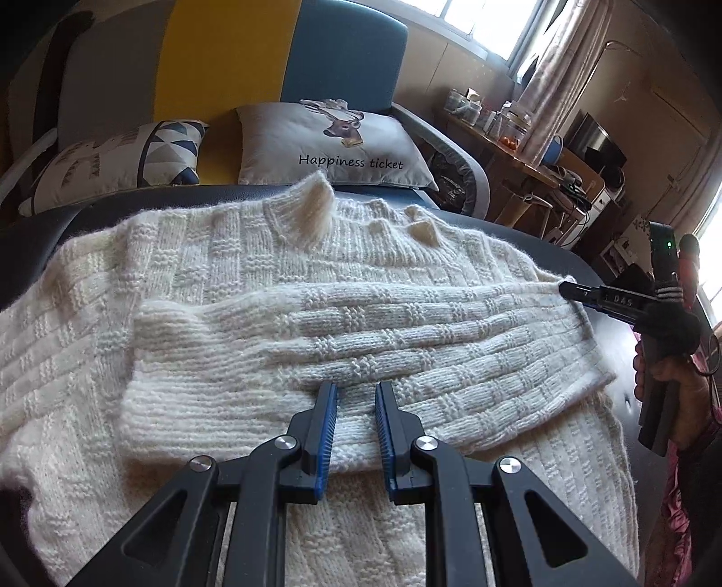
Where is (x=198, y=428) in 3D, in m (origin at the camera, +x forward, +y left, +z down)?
(0.089, 0.061, 0.044)

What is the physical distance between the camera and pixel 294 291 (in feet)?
0.46

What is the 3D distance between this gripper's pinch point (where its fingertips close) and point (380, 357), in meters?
0.02

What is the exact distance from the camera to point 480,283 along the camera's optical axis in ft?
0.70

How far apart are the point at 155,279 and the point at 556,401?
26.8 cm

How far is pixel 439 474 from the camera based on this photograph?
2.48 inches

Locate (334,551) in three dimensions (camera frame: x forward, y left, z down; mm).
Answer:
(82, 8, 95)

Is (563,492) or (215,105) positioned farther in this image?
(215,105)

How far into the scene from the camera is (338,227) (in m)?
0.19

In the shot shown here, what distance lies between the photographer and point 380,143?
2.028 ft

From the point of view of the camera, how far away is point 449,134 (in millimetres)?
1112

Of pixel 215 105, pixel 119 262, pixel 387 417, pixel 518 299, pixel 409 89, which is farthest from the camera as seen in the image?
pixel 409 89

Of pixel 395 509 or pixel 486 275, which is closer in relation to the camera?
pixel 395 509

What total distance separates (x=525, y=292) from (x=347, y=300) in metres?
0.18

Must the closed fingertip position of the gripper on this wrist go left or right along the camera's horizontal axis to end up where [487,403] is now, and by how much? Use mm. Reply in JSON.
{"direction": "right", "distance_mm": 74}

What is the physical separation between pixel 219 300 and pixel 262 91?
30.85 inches

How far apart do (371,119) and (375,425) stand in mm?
795

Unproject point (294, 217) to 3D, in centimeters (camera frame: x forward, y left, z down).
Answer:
(17.9, 4.2, -6.7)

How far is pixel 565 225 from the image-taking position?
132.9 cm

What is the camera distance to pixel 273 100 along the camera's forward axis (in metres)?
0.59

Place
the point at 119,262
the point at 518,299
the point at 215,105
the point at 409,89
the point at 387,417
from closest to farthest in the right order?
1. the point at 387,417
2. the point at 119,262
3. the point at 518,299
4. the point at 215,105
5. the point at 409,89

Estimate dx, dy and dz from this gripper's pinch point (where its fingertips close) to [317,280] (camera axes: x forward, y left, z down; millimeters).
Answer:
(30, 22, -56)

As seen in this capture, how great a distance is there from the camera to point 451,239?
0.23 meters

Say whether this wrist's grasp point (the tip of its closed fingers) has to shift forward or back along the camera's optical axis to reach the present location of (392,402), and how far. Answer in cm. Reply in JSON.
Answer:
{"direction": "back", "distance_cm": 2.6}

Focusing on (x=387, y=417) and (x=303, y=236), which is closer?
(x=387, y=417)

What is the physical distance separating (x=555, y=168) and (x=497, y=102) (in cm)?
56.7

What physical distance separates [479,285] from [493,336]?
5.5 cm
